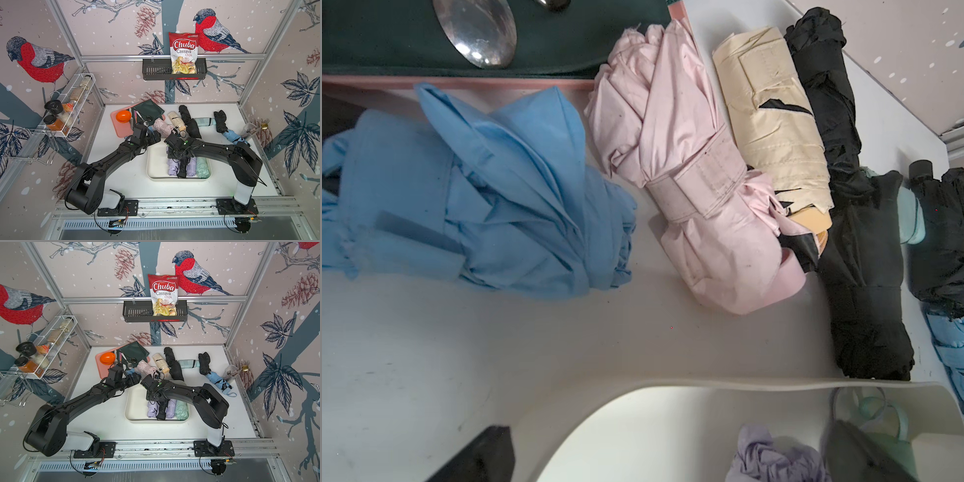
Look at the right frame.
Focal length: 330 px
approach-axis distance from the jaw tips to the blue umbrella at pixel (x=460, y=201) = 55 millimetres
TCP correction for the blue umbrella at pixel (x=460, y=201) = left 78 millimetres / up 47 millimetres
